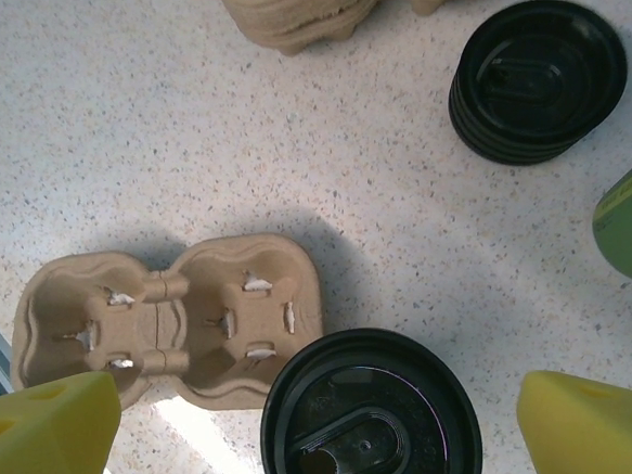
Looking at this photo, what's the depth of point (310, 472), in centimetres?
16.4
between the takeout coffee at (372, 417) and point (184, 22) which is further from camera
point (184, 22)
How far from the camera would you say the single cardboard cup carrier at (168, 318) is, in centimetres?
26.7
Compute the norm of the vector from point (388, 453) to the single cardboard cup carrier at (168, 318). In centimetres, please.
16.4
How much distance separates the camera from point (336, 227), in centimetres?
30.6
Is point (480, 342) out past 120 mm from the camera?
yes
